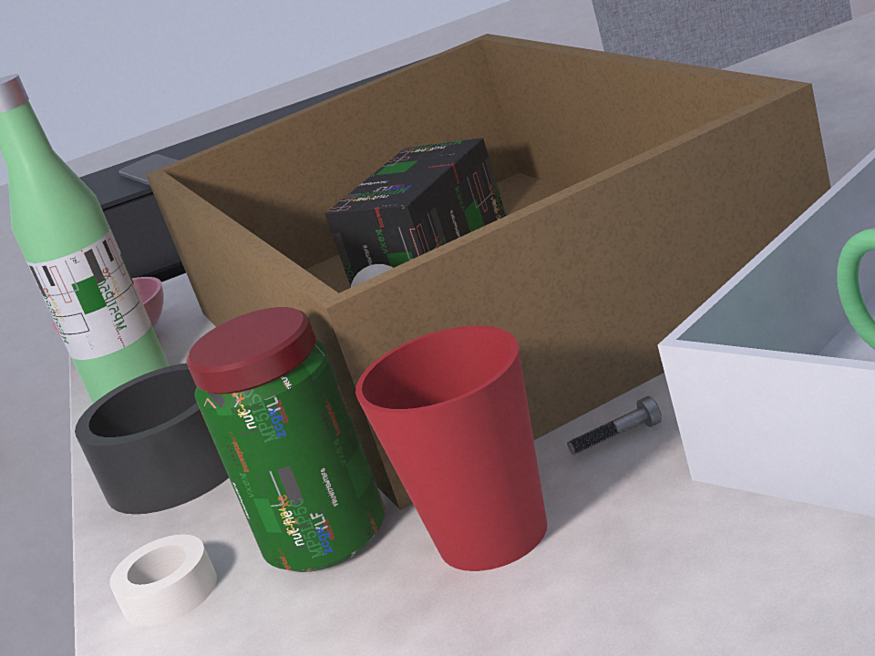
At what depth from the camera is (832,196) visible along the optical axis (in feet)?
2.256

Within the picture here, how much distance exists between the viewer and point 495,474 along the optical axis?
0.586m

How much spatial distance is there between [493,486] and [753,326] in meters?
0.158

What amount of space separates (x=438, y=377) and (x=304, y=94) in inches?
176.18

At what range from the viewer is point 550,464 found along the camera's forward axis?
0.679m

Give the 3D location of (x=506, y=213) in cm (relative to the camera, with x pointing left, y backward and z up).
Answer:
(-5.4, -102.2, 8.9)

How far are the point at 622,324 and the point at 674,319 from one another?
0.034 m

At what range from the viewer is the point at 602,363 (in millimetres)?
710

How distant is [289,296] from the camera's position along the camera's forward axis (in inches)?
27.57

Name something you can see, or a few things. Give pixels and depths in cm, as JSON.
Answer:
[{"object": "bolt", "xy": [619, 425], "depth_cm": 67.3}, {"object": "cup", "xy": [461, 442], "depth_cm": 57.2}]

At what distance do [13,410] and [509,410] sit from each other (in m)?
2.597

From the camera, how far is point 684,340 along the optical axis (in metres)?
0.602

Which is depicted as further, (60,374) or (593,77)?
(60,374)

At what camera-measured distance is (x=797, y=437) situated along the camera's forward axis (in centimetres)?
56.9

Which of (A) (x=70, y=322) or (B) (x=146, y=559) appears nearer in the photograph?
(B) (x=146, y=559)

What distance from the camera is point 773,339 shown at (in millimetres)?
658

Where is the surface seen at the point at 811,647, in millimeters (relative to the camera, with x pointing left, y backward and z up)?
(-144, -503, -123)

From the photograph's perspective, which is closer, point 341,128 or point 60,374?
point 341,128
